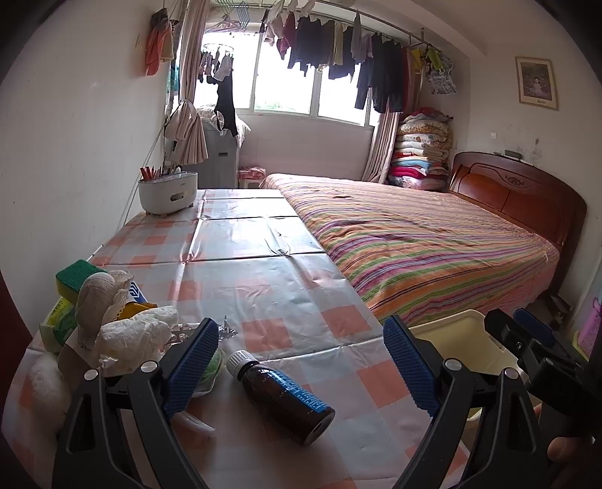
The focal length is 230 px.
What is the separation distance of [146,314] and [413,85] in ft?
12.166

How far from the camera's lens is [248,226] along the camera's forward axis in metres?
0.610

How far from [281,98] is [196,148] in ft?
4.675

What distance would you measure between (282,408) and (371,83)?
275.8 cm

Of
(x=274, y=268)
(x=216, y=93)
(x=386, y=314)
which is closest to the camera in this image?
(x=386, y=314)

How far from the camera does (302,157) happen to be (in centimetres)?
265.9

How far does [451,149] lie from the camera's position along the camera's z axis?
2162 millimetres

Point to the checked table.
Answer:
[263, 286]

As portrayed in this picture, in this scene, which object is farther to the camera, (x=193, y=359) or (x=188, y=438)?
(x=188, y=438)

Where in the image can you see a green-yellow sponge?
(73, 277)

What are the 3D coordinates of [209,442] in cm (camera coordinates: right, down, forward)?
(-8.0, 16.5, 14.1)

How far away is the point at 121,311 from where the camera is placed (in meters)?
0.146

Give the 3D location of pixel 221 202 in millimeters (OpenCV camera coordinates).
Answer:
(-295, -197, 805)

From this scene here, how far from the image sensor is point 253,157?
8.211 ft

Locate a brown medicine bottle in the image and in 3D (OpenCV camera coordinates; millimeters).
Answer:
(280, 399), at (-16, 115, 159)

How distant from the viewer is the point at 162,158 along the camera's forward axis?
52.00 inches

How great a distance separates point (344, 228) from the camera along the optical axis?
65.2cm

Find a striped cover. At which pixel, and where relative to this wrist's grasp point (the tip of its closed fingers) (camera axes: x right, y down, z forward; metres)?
(414, 241), offset (0.319, -0.074, 0.462)

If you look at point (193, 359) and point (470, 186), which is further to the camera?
point (470, 186)

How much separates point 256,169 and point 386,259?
7.009 ft

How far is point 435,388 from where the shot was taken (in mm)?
61
